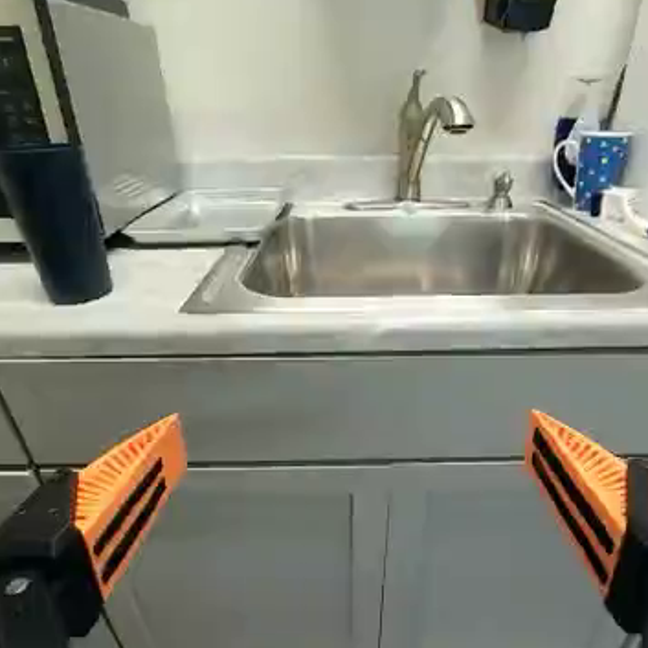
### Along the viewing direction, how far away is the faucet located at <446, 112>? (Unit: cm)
67.0 centimeters

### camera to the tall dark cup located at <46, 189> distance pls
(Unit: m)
0.455 meters

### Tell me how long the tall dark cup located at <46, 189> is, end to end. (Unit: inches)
6.7 inches

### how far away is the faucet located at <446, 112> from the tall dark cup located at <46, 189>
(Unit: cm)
54.4 centimeters

